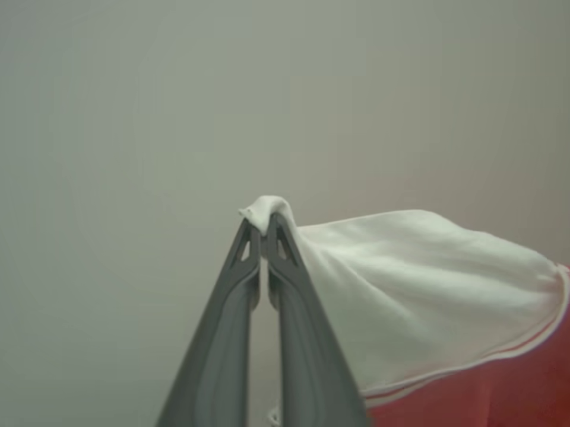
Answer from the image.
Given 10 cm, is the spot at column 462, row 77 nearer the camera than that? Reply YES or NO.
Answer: NO
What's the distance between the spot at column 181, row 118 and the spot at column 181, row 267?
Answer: approx. 11.9 cm
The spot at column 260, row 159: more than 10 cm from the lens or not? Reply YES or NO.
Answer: YES
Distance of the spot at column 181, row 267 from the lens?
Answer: approx. 23.2 cm
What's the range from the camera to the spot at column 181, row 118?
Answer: approx. 20.1 cm
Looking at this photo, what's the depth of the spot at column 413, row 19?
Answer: approx. 21.5 cm
